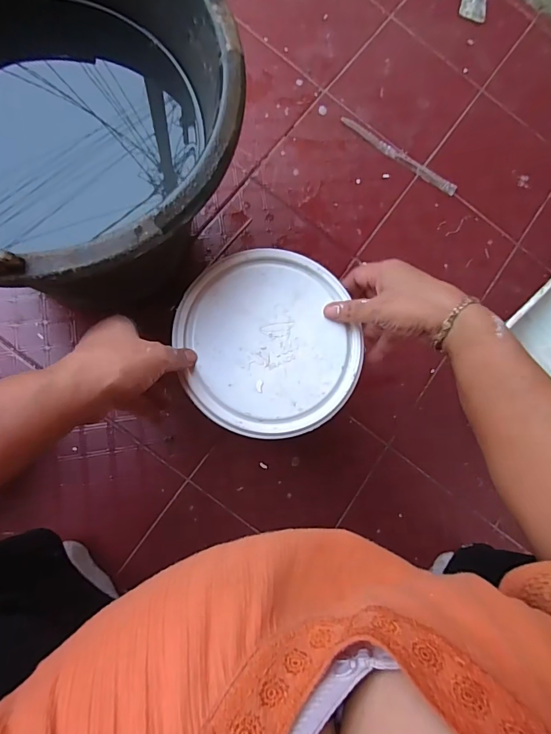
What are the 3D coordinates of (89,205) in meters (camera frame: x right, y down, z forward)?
(-0.239, -0.207, 0.525)

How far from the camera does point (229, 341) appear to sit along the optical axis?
14.88 inches

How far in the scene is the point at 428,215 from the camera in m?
0.638

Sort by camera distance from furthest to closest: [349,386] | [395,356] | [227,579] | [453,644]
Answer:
[395,356], [349,386], [227,579], [453,644]

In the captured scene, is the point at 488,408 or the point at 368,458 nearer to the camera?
the point at 488,408

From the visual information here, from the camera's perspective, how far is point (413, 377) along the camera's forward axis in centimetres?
59.5

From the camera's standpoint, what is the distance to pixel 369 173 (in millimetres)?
629

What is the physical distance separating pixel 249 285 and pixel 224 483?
0.279 meters

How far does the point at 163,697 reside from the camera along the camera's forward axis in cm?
16.3

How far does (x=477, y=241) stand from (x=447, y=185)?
10.0 centimetres

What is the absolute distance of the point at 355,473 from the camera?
0.565m

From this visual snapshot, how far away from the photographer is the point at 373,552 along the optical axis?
29.2 cm

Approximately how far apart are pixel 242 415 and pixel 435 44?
0.717m

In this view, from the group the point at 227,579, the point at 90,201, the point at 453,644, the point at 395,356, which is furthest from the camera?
the point at 395,356

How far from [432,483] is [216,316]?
40.7 centimetres

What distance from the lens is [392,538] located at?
0.562 meters

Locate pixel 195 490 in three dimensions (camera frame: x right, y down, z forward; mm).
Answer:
(-103, 160, 530)

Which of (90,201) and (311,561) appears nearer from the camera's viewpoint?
(311,561)

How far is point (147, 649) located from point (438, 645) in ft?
0.423

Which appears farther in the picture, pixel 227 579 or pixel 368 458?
pixel 368 458

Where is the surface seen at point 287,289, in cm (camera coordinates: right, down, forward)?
(1.2, -7.4, 39.1)

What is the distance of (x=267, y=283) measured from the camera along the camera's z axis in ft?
1.273

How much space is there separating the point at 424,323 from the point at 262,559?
0.704 feet
